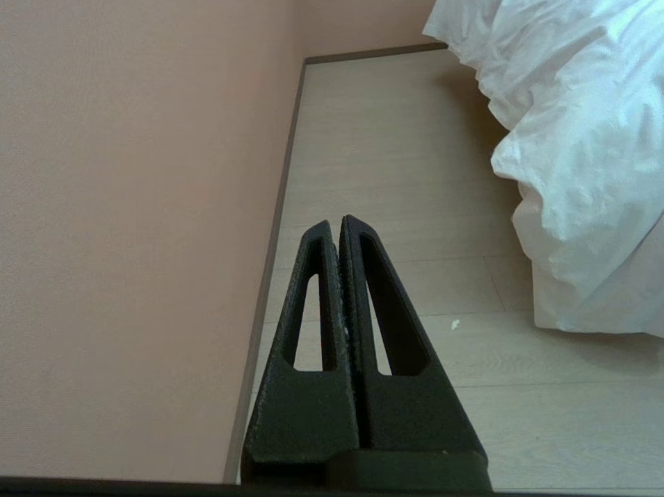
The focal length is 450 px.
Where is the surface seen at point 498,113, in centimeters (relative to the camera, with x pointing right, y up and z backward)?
(36.6, 29.8, -102.7)

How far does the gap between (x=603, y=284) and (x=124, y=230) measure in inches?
30.79

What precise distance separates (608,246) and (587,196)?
4.00 inches

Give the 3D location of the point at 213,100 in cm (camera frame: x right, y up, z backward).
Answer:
(-22.0, 27.6, -82.7)

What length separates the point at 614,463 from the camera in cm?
75.5

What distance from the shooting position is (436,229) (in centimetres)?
130.5

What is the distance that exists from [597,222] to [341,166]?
3.412ft

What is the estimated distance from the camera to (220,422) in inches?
29.50

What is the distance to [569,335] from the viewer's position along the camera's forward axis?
0.966 m

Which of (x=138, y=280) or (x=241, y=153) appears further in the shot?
(x=241, y=153)

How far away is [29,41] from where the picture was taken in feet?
1.115

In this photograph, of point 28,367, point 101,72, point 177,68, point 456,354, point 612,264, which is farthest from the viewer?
point 456,354

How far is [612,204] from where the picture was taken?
2.357ft

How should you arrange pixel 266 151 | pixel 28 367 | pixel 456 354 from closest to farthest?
pixel 28 367, pixel 456 354, pixel 266 151

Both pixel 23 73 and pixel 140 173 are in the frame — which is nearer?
pixel 23 73

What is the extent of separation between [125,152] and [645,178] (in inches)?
28.21

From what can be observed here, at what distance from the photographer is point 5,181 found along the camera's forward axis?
1.008 ft

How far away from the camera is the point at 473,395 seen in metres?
0.874

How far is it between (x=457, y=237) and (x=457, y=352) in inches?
15.87

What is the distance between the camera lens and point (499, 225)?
129.7cm

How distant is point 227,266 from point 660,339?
0.867m

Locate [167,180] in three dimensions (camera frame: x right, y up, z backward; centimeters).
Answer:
(-22.1, 9.1, -59.4)
